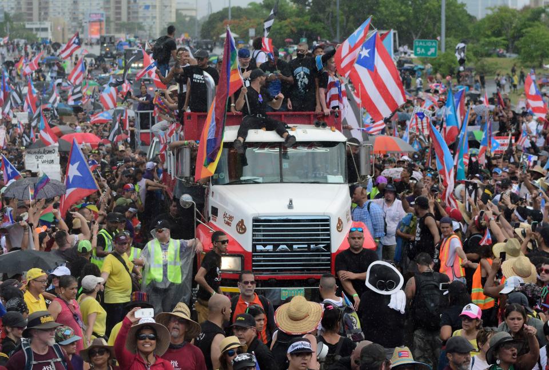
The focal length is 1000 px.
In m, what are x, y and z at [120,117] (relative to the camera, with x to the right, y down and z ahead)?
(-4.83, -2.11, 31.25)

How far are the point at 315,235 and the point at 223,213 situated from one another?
1.32 m

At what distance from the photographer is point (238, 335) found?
28.0 ft

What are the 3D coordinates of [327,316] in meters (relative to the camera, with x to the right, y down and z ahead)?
(0.48, 1.18, 8.98)

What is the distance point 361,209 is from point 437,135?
2397 millimetres

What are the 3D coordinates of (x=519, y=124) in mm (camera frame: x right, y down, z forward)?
(7027, -1722, 28609)

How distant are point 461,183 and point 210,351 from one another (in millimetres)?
9004

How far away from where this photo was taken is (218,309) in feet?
29.8

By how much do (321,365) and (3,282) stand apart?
11.2 feet

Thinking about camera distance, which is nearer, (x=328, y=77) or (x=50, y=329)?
(x=50, y=329)

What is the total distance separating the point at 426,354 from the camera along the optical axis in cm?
1048

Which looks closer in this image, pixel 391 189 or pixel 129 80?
pixel 391 189

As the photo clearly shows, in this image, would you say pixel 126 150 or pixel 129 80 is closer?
pixel 126 150

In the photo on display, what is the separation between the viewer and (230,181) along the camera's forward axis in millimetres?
13656

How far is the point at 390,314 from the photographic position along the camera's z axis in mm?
10141

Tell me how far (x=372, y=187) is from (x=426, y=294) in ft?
26.8

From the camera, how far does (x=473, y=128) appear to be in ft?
84.7

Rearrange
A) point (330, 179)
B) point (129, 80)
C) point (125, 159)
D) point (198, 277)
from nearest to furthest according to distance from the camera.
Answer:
point (198, 277) < point (330, 179) < point (125, 159) < point (129, 80)

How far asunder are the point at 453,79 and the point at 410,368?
56743 millimetres

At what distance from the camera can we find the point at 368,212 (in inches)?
599

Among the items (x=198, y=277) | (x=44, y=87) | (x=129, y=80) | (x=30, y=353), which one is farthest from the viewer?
(x=44, y=87)

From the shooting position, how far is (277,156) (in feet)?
45.0

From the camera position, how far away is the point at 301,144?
1377 centimetres
